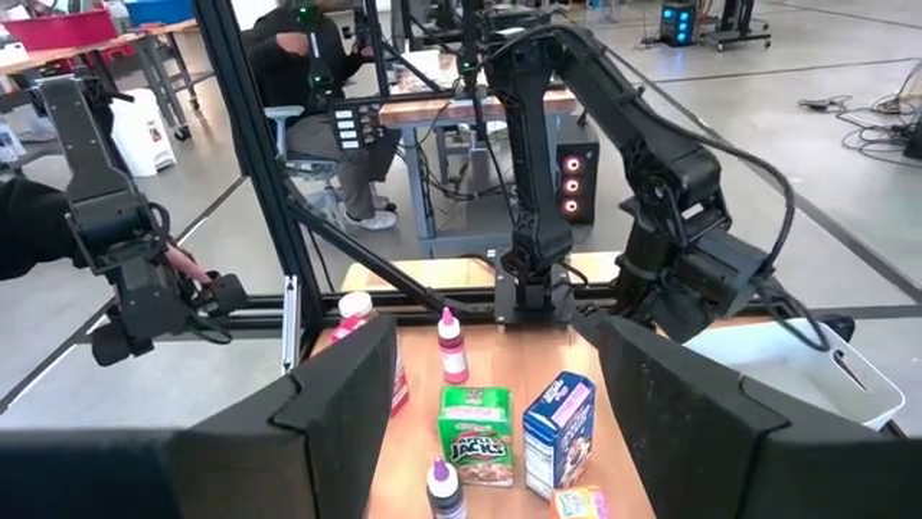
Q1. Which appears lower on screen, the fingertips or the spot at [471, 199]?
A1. the fingertips

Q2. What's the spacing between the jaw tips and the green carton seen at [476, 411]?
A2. 37.3 cm

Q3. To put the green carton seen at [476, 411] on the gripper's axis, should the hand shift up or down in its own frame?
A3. down

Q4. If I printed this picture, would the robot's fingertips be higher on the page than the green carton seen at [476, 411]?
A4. yes

